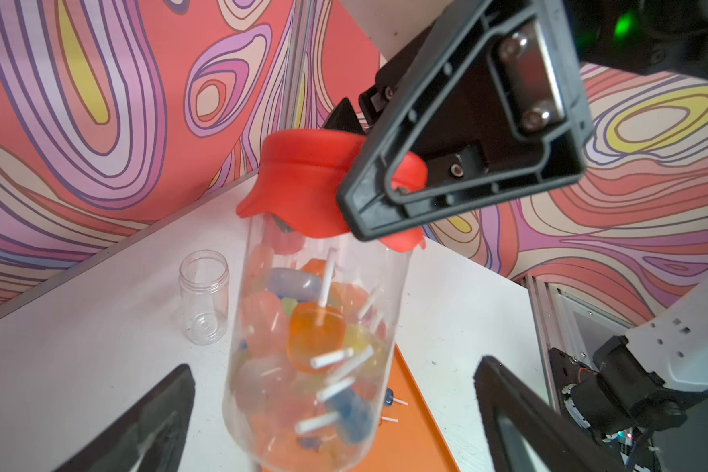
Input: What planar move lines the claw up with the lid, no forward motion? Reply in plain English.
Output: Just 0.2 inches to the left and 2.7 inches up.
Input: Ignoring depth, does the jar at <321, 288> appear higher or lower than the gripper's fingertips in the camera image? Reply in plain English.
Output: The jar at <321, 288> is higher in the camera image.
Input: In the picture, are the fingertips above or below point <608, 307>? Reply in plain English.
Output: In the picture, the fingertips are below point <608, 307>.
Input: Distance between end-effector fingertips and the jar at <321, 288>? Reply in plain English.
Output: 1.3 inches from the fingertips.
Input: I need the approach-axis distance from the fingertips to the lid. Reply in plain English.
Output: The lid: 0.8 inches.
